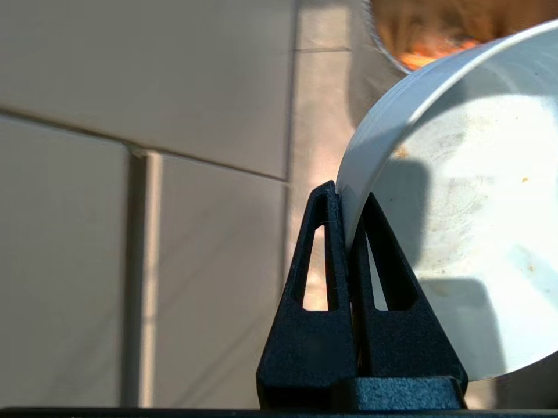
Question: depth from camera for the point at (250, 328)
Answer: ~47.2 cm

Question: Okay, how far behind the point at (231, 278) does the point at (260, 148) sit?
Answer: ~7.5 cm

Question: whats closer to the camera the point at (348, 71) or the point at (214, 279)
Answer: the point at (214, 279)

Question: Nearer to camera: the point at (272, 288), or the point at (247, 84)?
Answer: the point at (247, 84)

